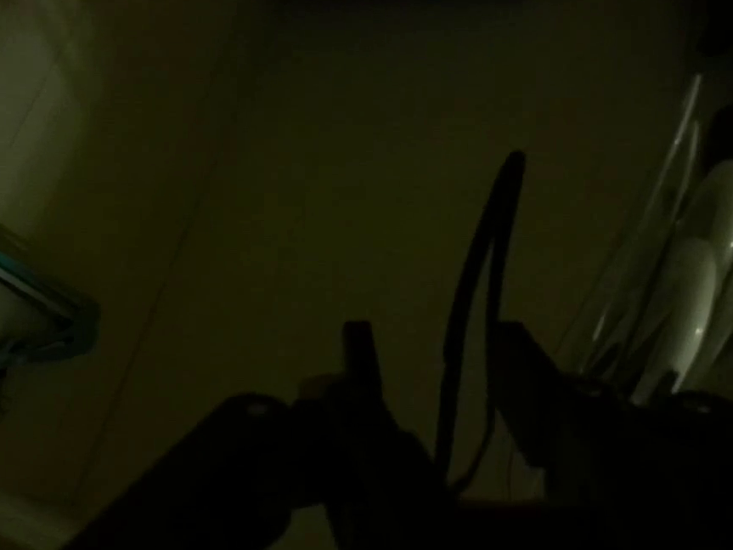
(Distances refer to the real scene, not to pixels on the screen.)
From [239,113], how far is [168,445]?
1.834 feet

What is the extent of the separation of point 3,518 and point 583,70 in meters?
0.856

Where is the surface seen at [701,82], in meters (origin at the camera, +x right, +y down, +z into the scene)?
(0.418, -0.240, 0.817)

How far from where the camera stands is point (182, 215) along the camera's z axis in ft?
3.194

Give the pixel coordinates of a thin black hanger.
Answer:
(459, 324)

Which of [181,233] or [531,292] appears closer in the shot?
[531,292]

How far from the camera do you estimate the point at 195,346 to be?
0.905 metres

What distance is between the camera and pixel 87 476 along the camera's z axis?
86.9cm

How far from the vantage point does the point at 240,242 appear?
95.2cm

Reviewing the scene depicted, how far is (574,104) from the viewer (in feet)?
2.860

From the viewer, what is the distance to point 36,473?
78.0 centimetres

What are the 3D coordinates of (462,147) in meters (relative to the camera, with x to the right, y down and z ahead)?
(0.135, -0.181, 0.901)

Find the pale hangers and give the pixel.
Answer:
(696, 274)

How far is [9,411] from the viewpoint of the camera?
2.386 ft

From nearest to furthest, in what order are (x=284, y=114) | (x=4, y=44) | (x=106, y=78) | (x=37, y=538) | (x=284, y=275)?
(x=37, y=538) < (x=4, y=44) < (x=106, y=78) < (x=284, y=275) < (x=284, y=114)

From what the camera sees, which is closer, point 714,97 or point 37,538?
point 37,538

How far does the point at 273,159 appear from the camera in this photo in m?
0.997

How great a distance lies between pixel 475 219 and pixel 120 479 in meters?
0.612

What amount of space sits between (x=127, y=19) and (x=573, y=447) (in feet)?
2.859
